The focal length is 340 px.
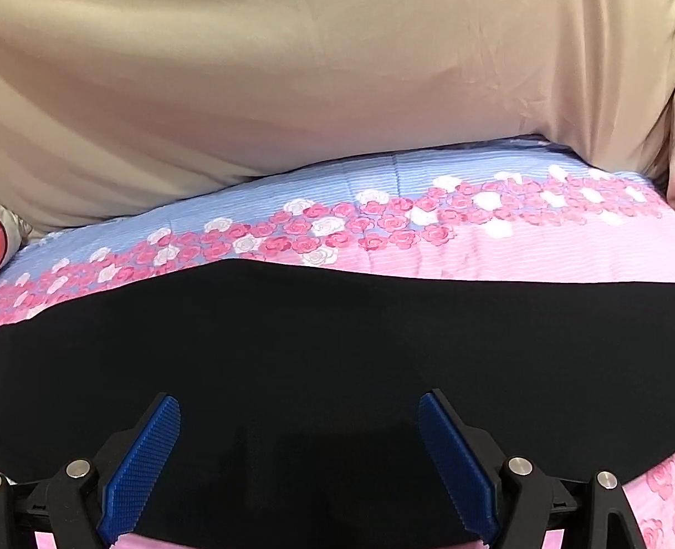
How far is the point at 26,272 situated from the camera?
0.41 m

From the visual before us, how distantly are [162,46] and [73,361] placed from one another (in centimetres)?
31.9

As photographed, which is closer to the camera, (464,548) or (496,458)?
(496,458)

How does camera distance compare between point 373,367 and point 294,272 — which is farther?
point 294,272

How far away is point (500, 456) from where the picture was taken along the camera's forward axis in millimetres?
75

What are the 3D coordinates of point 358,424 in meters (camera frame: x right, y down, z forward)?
(0.013, 0.085, 0.183)

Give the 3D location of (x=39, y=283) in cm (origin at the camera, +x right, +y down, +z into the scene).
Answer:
(-44.8, 0.1, 37.7)

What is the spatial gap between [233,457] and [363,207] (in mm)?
302

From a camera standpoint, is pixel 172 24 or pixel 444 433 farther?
pixel 172 24

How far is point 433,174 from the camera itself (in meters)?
0.43

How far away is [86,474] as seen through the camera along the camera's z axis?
5.5 cm

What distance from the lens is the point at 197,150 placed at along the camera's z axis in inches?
15.58

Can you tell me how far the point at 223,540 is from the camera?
0.13 meters

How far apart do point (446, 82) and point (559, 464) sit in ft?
1.25

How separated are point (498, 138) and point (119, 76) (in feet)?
1.65

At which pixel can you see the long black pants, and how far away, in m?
[298,365], 0.217 m

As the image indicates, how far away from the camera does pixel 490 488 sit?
64 mm

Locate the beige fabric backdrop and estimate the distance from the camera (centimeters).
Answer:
[271, 71], 30.7 centimeters

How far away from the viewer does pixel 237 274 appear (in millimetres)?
276
